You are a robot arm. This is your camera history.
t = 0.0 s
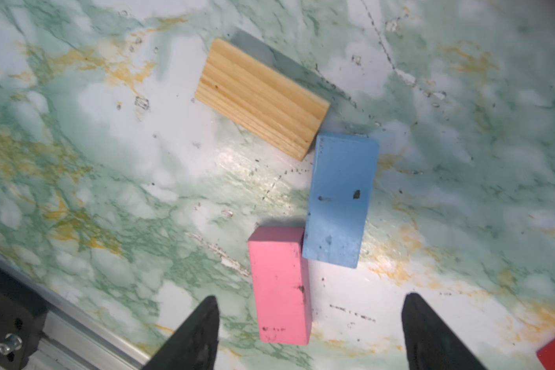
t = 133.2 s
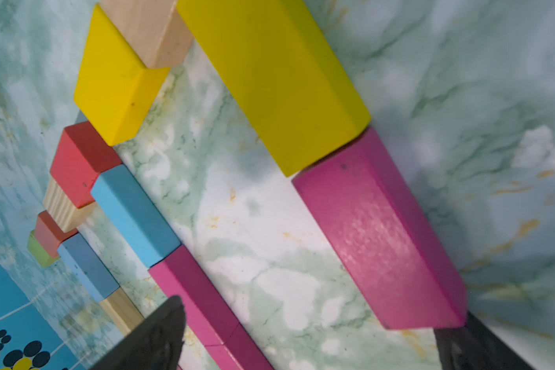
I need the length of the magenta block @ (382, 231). About 5.9 centimetres
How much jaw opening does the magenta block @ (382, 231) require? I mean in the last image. About 3.0 centimetres
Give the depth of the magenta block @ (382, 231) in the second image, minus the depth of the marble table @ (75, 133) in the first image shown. -8.2 centimetres
